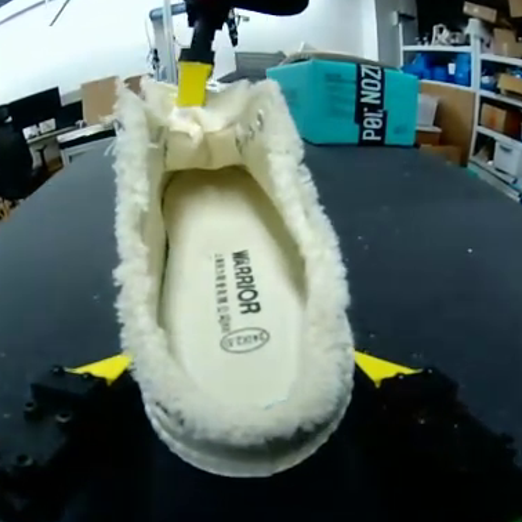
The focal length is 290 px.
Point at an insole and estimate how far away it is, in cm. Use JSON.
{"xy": [232, 293], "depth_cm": 11.6}
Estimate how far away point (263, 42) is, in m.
2.71
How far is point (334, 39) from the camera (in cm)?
283.0
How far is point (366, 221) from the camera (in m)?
0.22
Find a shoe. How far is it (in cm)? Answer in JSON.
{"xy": [239, 343], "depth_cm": 9.5}
